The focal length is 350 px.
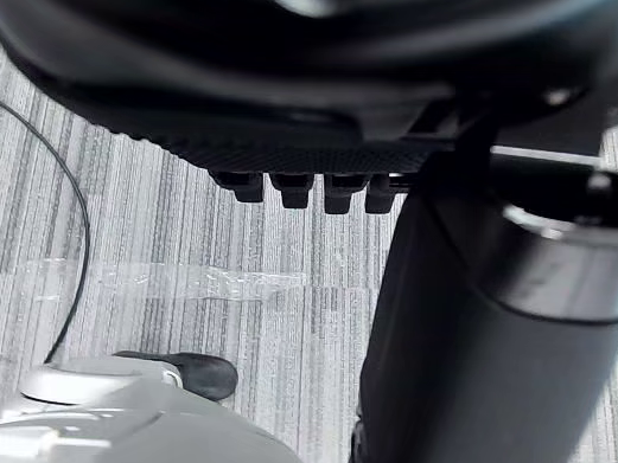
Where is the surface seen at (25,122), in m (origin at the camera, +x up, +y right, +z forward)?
(0.179, -0.468, 0.604)

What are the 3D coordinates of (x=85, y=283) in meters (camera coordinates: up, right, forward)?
(-0.082, -0.346, 0.559)

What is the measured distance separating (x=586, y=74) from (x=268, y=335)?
592 mm

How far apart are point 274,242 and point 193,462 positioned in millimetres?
509

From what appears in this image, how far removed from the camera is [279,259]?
2.041 ft

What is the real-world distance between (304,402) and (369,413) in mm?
583

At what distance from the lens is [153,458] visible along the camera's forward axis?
117 millimetres

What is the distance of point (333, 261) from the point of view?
0.642m

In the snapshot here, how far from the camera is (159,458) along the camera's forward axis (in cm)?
11.7

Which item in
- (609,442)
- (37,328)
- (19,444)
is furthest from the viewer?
(609,442)

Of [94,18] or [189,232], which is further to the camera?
[189,232]

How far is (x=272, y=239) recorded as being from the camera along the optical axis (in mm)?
627

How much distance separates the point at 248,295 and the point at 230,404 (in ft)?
0.572

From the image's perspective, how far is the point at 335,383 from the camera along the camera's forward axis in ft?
1.967

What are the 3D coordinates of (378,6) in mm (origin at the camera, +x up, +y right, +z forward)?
(25, 8, 40)

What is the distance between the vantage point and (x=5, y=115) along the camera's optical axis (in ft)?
1.976

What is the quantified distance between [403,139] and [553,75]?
0.019 metres

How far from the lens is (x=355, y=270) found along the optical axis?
0.646 metres

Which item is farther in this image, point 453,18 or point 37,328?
point 37,328

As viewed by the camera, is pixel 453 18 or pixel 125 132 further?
pixel 125 132

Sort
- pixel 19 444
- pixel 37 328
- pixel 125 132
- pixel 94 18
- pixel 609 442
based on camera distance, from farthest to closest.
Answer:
pixel 609 442, pixel 37 328, pixel 19 444, pixel 125 132, pixel 94 18

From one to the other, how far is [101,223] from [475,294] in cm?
64.7

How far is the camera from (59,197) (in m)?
0.586
